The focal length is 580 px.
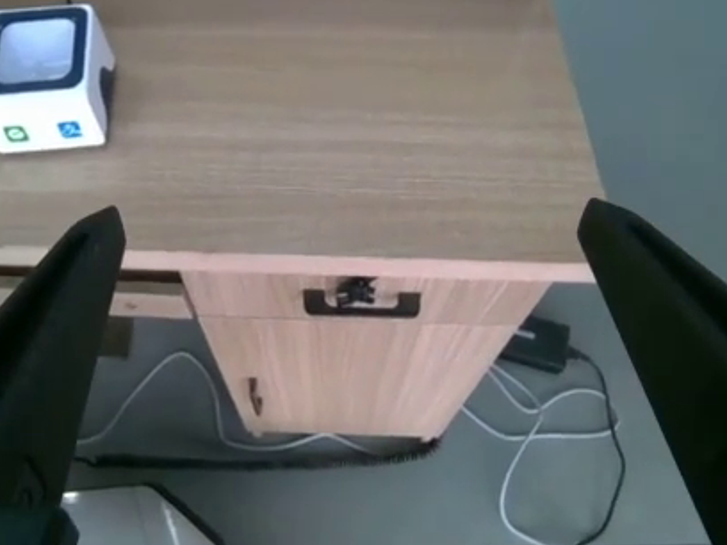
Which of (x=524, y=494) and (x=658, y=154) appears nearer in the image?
(x=524, y=494)

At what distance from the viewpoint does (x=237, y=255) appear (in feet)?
1.45

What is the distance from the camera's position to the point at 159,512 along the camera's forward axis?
78.3cm

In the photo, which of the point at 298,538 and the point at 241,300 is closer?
the point at 241,300

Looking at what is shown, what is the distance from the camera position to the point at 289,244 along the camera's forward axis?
17.68 inches

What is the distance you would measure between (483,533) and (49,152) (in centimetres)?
94.7

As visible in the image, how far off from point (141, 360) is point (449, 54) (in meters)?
0.82

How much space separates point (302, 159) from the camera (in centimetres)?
49.0

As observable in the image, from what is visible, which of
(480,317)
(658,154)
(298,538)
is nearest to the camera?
(480,317)

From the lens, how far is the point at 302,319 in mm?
594

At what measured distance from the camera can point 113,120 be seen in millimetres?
489

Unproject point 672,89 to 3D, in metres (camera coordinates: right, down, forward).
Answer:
(0.832, -0.499, 1.654)

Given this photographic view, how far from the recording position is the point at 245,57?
0.54 meters

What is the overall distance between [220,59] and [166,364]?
71.0cm

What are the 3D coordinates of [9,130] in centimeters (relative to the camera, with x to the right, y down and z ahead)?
(-29.2, -11.7, 44.7)

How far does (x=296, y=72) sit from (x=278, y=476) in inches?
30.06

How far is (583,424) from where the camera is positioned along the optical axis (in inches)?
46.08

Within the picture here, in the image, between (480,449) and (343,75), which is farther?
(480,449)

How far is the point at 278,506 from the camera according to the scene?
3.388ft

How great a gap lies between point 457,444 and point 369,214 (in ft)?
2.52

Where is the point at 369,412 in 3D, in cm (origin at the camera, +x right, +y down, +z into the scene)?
(0.6, 20.7, 88.4)

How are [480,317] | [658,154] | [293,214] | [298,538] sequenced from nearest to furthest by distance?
[293,214] < [480,317] < [298,538] < [658,154]

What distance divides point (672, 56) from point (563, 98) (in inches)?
55.85
